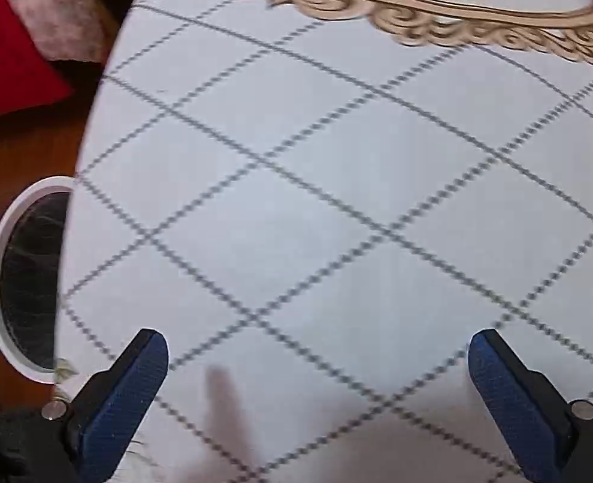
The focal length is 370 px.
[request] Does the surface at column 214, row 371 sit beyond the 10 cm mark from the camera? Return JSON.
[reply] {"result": true}
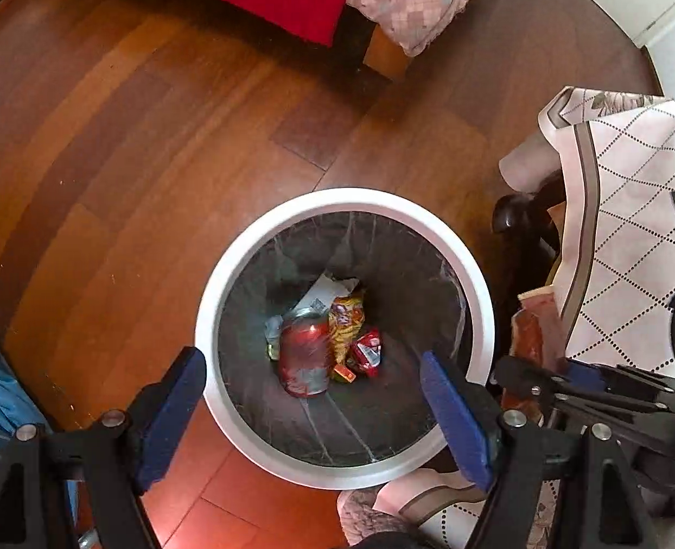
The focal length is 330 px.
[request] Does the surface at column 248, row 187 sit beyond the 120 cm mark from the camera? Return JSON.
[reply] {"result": false}
